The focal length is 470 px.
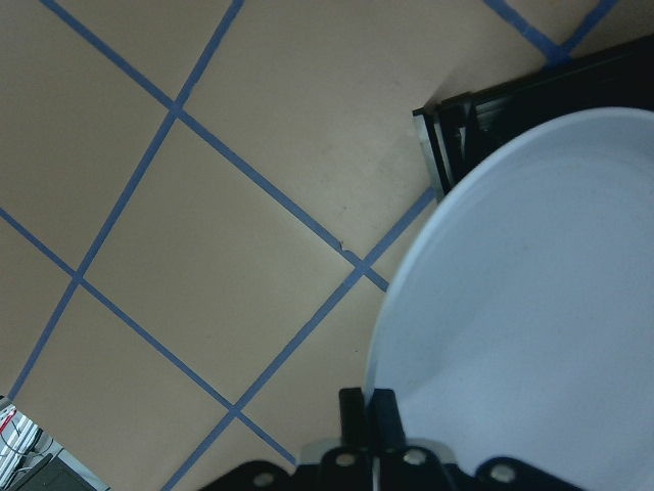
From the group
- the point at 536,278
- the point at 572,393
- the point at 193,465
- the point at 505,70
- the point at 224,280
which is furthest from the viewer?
the point at 193,465

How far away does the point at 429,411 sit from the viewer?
0.196 m

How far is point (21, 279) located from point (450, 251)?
56.7 centimetres

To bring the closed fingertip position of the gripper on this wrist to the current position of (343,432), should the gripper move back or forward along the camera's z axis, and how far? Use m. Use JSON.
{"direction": "back", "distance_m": 0.030}

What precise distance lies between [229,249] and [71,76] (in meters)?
0.231

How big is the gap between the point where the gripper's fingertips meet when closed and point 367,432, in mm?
33

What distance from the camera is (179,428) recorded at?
1.877 feet

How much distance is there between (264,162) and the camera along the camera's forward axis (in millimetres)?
446

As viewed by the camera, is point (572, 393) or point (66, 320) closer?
point (572, 393)

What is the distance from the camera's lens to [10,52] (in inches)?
18.81

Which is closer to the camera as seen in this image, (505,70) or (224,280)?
(505,70)

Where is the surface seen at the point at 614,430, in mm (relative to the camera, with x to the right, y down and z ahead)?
(133, 86, 221)

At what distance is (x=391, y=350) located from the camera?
0.178m

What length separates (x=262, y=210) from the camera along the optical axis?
46.1 cm

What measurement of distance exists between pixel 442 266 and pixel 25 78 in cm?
50.0

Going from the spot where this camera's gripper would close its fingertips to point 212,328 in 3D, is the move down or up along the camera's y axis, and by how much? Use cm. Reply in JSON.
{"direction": "down", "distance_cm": 3.1}

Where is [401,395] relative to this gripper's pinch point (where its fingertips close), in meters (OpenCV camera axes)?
(0.016, 0.001, 0.026)

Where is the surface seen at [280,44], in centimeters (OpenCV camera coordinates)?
(-4.3, -17.6, 41.1)

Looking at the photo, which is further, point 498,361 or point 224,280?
point 224,280

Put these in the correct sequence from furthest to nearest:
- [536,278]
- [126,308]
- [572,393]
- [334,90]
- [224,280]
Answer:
[126,308], [224,280], [334,90], [572,393], [536,278]

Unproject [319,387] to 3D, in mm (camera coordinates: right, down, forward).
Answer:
(-11, 149, 506)

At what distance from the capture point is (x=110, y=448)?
612 mm

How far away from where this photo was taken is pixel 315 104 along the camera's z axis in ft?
1.374

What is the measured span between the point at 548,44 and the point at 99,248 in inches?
18.76

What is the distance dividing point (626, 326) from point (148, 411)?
0.534 m

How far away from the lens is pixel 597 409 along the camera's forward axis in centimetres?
22.0

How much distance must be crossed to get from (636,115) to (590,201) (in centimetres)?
3.8
